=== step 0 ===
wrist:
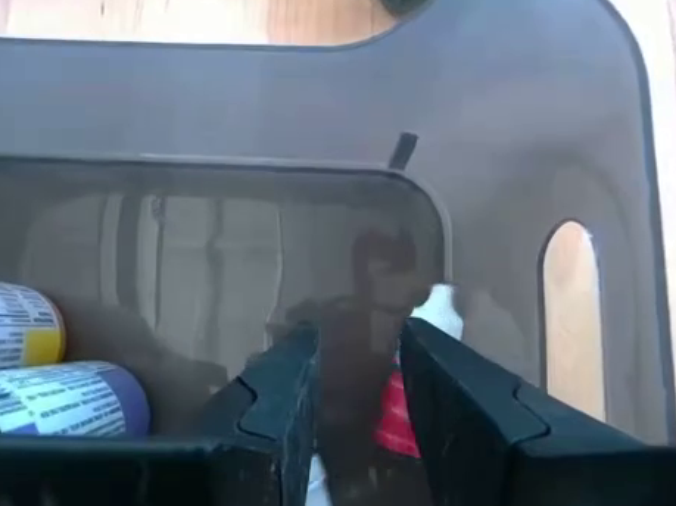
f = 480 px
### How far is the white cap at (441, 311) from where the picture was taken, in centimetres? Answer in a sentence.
The range from the camera to the white cap at (441, 311) is 15.1 cm.

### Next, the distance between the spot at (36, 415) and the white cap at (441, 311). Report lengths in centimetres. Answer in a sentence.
The segment joining the spot at (36, 415) and the white cap at (441, 311) has a length of 11.2 cm.

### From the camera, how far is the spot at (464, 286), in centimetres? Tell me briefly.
The spot at (464, 286) is at a depth of 15.8 cm.

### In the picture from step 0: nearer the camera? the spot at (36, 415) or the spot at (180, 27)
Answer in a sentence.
Of the spot at (36, 415) and the spot at (180, 27), the camera is closer to the spot at (36, 415).

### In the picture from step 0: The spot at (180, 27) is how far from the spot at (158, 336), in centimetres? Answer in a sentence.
As the crow flies, the spot at (158, 336) to the spot at (180, 27) is 11.3 cm.

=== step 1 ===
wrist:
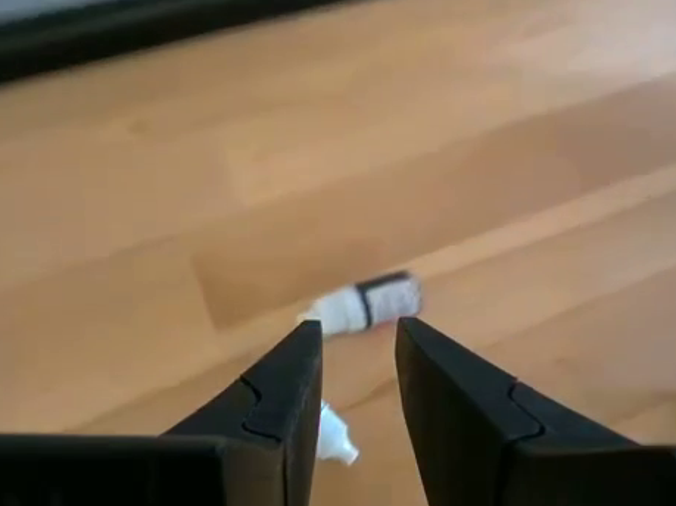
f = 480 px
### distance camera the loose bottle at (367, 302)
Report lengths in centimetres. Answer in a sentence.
The estimated depth of the loose bottle at (367, 302) from the camera is 19.6 cm.

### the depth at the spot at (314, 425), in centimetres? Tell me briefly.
The spot at (314, 425) sits 8.7 cm from the camera.

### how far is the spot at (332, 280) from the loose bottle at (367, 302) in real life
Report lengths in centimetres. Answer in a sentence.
Measured point to point, the loose bottle at (367, 302) and the spot at (332, 280) are 2.1 cm apart.

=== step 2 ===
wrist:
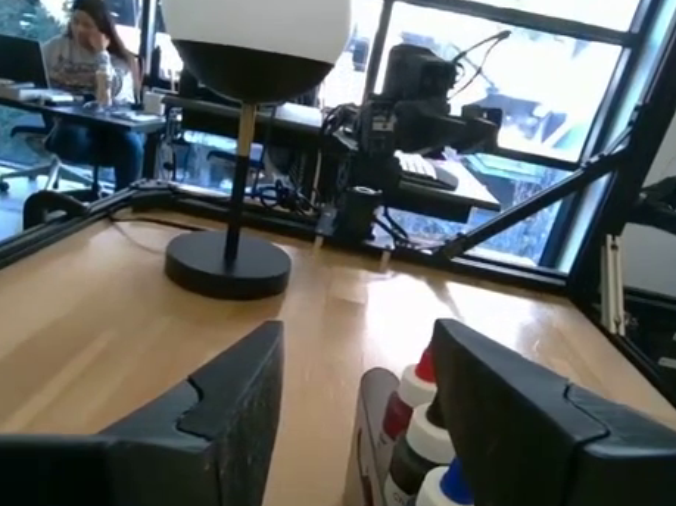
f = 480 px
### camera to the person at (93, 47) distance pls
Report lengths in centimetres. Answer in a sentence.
The distance between the lens and the person at (93, 47) is 227.1 cm.

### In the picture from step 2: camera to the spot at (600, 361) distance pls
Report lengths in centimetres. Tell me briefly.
The depth of the spot at (600, 361) is 60.6 cm.

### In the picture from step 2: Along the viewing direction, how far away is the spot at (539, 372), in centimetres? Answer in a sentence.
The spot at (539, 372) has a depth from the camera of 7.8 cm.

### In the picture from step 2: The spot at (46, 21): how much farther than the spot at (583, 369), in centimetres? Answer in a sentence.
The depth gap between the spot at (583, 369) and the farther spot at (46, 21) is 233.2 cm.

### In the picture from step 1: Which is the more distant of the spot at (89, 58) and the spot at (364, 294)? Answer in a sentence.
Of the two, the spot at (89, 58) and the spot at (364, 294), the farther is the spot at (89, 58).

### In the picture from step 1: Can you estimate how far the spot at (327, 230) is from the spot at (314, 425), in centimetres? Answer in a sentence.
Between the spot at (314, 425) and the spot at (327, 230), the distance is 13.8 cm.

